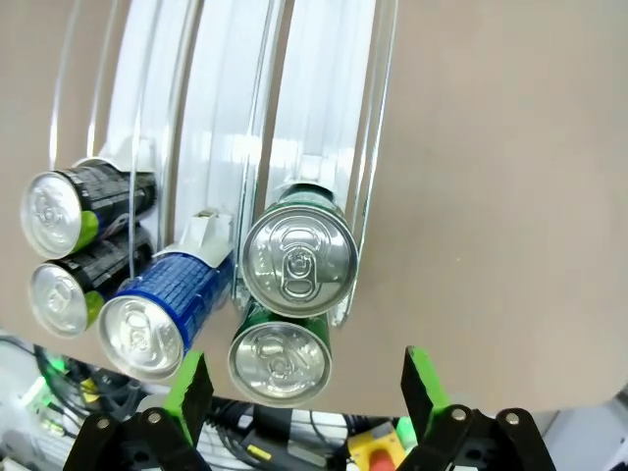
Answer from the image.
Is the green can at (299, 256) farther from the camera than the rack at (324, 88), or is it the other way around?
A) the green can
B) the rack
B

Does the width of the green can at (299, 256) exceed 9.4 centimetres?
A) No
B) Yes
A

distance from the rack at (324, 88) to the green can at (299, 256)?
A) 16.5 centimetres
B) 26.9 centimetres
A

